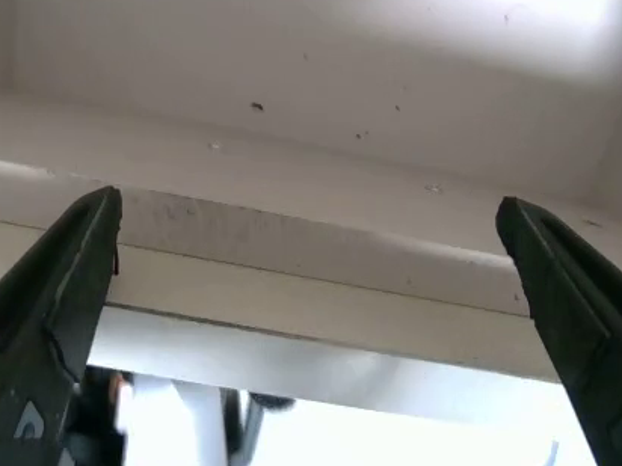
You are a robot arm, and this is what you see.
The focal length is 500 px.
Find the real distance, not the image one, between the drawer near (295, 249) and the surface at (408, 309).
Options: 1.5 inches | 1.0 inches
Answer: 1.5 inches
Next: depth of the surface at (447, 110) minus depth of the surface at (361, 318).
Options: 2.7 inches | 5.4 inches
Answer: 5.4 inches
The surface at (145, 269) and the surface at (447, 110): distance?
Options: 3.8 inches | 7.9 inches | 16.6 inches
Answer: 7.9 inches
